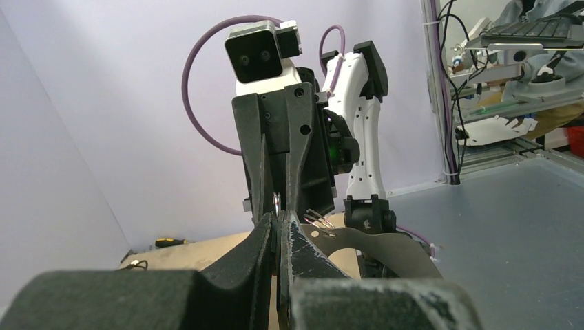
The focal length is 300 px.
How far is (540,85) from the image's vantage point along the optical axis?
116.8 centimetres

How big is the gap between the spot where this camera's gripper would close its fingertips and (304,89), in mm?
119

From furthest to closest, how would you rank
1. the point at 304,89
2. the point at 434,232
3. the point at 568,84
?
the point at 568,84, the point at 434,232, the point at 304,89

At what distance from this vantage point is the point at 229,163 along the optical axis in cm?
87.2

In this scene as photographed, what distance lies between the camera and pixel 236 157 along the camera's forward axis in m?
0.863

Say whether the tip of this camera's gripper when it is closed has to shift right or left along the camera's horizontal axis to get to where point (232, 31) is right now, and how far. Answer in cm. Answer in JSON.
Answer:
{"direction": "left", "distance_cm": 4.6}

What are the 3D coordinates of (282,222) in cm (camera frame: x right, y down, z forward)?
(-0.6, 2.4, 12.7)

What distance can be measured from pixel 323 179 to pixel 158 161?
31.09 inches

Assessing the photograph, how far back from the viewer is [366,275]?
57.8 cm

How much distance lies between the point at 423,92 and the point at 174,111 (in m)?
0.676

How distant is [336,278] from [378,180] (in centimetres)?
50.5

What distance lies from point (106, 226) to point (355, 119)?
841 mm

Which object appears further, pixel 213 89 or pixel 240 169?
pixel 240 169

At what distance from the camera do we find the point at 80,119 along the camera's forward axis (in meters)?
0.862

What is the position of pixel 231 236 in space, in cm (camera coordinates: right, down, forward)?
(-19.2, 21.0, 89.2)

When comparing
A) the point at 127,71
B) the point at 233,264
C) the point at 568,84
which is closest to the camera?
the point at 233,264

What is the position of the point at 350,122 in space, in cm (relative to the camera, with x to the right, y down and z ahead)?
(8.5, -6.8, 46.0)

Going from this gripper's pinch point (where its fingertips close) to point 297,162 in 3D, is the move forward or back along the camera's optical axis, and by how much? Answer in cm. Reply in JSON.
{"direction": "forward", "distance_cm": 5.4}

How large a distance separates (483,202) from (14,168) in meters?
1.115

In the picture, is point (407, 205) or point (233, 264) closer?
point (233, 264)

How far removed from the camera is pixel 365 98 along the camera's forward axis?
555 mm

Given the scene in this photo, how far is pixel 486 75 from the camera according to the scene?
2.394ft

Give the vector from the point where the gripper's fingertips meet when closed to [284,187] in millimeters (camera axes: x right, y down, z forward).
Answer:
(-2, -8, 91)

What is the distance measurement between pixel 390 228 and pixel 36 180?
0.859 meters

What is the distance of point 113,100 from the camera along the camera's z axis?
83.5cm

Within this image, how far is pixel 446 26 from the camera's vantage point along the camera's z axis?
2.277ft

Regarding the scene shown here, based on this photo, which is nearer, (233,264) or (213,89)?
(233,264)
